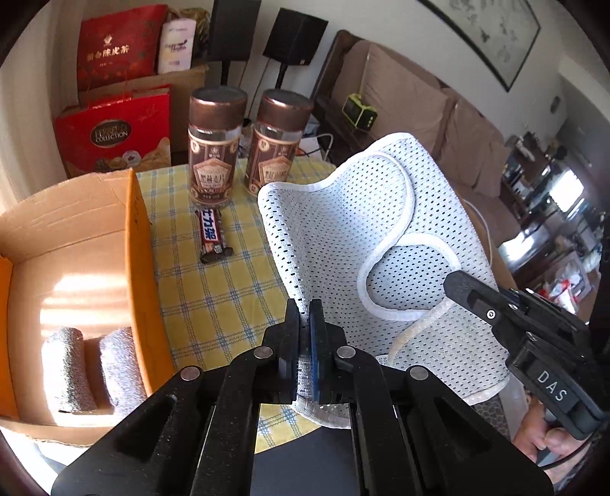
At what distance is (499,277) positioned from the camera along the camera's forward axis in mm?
396

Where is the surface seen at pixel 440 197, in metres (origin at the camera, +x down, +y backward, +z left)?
(-0.032, -0.131, -0.089)

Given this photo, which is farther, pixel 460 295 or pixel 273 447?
pixel 273 447

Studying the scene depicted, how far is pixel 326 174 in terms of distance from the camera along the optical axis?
45.0 cm

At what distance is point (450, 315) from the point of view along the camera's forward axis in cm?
12.9

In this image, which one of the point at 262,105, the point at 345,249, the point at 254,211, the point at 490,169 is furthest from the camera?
the point at 490,169

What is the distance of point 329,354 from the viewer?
78mm

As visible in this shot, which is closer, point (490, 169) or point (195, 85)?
point (195, 85)

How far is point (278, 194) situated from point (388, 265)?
89mm

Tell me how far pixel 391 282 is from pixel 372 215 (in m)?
0.049

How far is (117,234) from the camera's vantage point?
239mm

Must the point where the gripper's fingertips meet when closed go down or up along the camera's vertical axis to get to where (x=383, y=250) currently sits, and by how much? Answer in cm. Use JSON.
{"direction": "up", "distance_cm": 3.2}

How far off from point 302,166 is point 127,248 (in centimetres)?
36.1

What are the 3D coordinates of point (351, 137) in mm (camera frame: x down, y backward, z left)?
(-342, -674, -152)

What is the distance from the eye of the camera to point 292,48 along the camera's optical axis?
606mm

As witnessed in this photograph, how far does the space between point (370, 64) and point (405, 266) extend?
95.5 centimetres

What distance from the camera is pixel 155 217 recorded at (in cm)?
27.9

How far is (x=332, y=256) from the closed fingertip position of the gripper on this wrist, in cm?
4.0

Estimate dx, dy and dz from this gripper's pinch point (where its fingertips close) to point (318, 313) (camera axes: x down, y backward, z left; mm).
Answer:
(-4, 26, -7)

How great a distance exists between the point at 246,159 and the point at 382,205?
32.6 centimetres

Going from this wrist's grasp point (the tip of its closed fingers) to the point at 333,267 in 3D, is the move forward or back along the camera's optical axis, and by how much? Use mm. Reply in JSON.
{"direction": "forward", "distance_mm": 20}

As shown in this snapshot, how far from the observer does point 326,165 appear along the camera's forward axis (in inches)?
18.48

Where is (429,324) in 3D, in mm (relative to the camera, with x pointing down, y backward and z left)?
(52, -135, -84)

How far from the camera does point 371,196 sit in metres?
0.158

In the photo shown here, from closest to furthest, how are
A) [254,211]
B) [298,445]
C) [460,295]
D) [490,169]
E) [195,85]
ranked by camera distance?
[460,295] → [298,445] → [254,211] → [195,85] → [490,169]

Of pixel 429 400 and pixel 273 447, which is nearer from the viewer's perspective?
pixel 429 400

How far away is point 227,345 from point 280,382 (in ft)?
0.572
